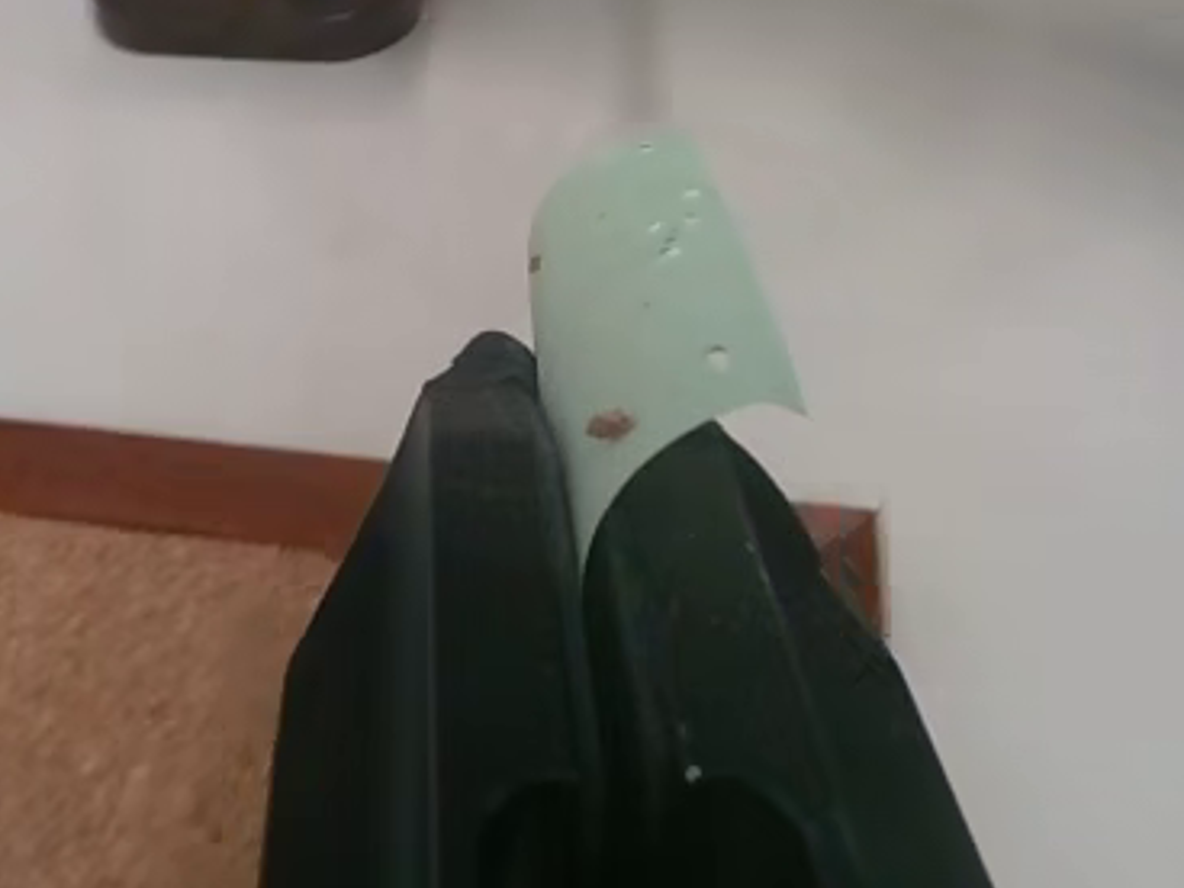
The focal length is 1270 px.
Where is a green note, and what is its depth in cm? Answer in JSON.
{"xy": [657, 297], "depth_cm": 8.6}
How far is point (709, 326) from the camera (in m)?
0.082
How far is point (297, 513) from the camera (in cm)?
20.5
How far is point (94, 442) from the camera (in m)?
0.219
